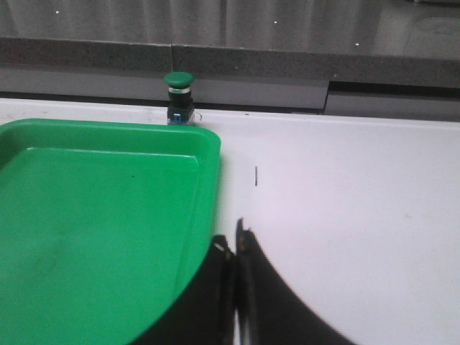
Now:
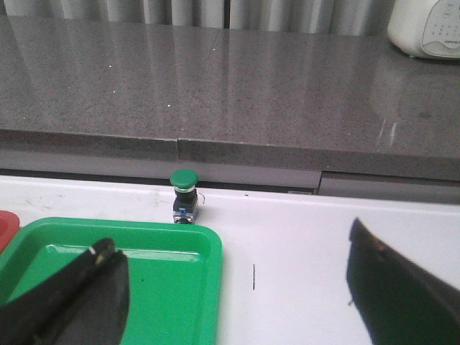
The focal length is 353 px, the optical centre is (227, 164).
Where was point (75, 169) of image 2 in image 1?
[61, 88]
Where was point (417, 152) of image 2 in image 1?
[431, 57]
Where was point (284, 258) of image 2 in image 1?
[289, 162]
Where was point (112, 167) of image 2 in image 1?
[101, 85]
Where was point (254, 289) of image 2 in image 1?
[256, 185]
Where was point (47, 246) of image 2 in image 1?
[26, 149]
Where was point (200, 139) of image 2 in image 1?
[197, 45]
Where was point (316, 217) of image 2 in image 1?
[323, 130]
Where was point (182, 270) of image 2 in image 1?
[177, 170]
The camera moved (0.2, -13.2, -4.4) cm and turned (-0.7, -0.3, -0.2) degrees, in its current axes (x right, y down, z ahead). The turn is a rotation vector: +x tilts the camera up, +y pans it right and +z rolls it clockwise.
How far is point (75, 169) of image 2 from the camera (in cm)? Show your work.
In image 1: (61, 88)
Lens distortion: small
With the camera's turn undone = (61, 88) rotated by (0.7, 0.3, 0.2) degrees = (63, 83)
Parallax in y = 83 - 169 = -86 px
Pixels from centre = 83 - 164 = -81 px
Depth = (focal length × move down - pixels from centre × move ahead) / parallax = (353 × (-13.2) - (-81) × (-4.4)) / (-86) = (-4659.6 - 356.4) / (-86) = -5016 / (-86) = 58.3 cm
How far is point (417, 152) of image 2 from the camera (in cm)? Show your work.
In image 1: (431, 57)
Lens distortion: small
With the camera's turn undone = (431, 57) rotated by (0.7, 0.3, 0.2) degrees = (435, 53)
Parallax in y = 53 - 152 = -99 px
Pixels from centre = 53 - 164 = -111 px
Depth = (focal length × move down - pixels from centre × move ahead) / parallax = (353 × (-13.2) - (-111) × (-4.4)) / (-99) = (-4659.6 - 488.4) / (-99) = -5148 / (-99) = 52.0 cm
